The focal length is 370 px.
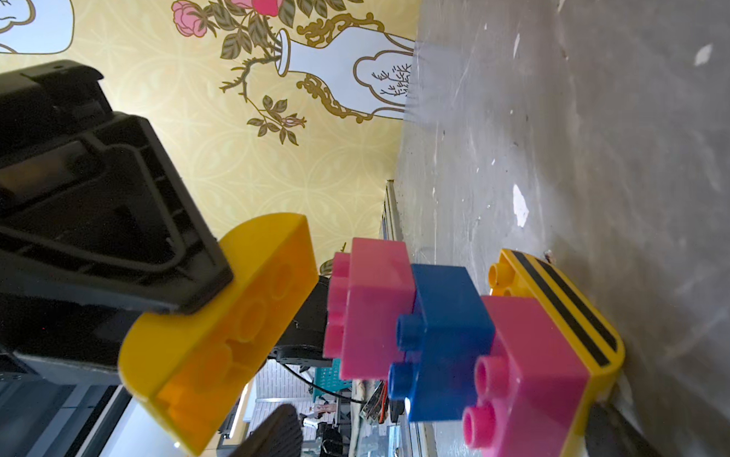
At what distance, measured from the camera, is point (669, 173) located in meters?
0.069

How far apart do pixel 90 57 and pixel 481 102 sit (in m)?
0.644

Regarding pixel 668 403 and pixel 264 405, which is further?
pixel 264 405

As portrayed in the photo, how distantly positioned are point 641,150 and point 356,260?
3.30 inches

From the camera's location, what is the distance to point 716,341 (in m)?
0.057

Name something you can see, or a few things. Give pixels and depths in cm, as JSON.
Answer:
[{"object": "pink brick", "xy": [532, 383], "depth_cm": 7.6}]

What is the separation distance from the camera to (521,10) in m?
0.144

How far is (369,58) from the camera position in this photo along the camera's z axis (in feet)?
1.883

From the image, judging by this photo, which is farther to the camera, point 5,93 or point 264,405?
point 264,405

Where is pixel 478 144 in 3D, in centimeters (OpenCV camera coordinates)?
(6.1, -4.1, 18.6)

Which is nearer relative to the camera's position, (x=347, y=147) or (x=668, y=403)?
(x=668, y=403)

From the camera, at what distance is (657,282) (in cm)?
7.0

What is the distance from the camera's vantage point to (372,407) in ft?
1.451

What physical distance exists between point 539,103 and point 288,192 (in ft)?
2.019

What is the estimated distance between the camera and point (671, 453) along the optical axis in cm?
6.4

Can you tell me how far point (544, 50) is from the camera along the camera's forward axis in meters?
0.124

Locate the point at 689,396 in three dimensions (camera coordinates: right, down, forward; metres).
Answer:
(0.062, 0.030, 0.061)

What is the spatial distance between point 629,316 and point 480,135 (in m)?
0.125
